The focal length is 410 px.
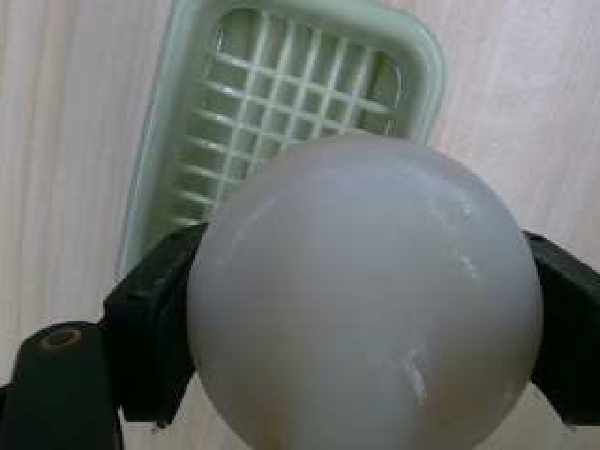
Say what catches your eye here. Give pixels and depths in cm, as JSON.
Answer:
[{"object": "white ball", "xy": [366, 297], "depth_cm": 6.8}, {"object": "pale green basket", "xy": [162, 141], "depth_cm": 13.0}]

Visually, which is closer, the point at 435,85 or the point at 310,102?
the point at 435,85

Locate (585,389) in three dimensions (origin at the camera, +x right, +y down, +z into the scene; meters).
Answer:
(0.049, 0.028, 0.067)

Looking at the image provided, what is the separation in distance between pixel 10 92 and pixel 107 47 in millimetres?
44

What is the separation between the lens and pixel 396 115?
5.26 inches

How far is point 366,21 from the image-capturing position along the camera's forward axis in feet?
0.392

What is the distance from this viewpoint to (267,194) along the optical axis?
6.9 cm

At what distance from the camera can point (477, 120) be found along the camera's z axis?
0.150 meters

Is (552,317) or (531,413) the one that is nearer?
(552,317)

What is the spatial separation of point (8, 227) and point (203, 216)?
9.0 cm

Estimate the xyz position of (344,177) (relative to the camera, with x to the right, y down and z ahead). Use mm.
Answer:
(7, -8, 68)

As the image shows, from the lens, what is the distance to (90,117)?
16.1 cm

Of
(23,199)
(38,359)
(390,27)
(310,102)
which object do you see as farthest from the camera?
(23,199)

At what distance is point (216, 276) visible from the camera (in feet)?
0.234

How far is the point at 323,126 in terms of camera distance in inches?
5.65

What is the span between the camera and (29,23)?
0.154m

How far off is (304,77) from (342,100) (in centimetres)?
1.5
